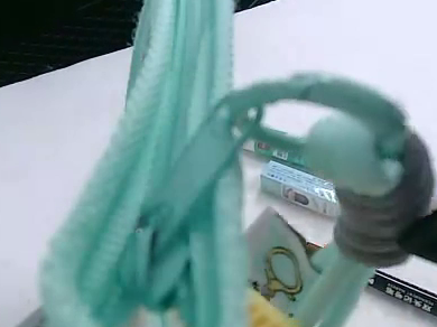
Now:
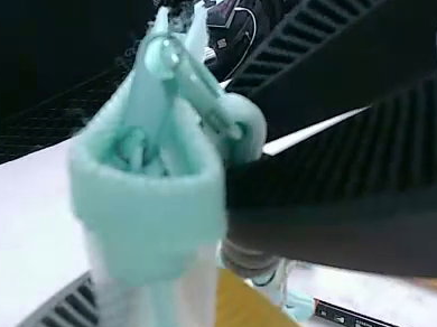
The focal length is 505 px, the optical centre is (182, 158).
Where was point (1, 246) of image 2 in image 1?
[8, 174]
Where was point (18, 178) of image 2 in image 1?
[27, 101]
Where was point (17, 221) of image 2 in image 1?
[25, 148]
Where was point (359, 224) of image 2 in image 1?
on the gripper
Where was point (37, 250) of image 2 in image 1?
[46, 181]
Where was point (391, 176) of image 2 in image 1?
on the gripper
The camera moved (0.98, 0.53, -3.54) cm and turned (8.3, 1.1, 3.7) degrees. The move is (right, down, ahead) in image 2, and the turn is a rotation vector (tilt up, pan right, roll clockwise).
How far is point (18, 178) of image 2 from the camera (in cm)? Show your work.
Same point in image 1: (27, 101)
Lens distortion: small
Corrected for the turn = (27, 101) rotated by (-8.3, -1.1, -3.7) degrees = (16, 185)
Disparity in y = 185 − 178 = 7 px, too small to triangulate
Depth ≈ 51.3 cm
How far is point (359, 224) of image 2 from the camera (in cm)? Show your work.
Same point in image 1: it moves with the camera, so can't triangulate
Depth ≈ 7.2 cm
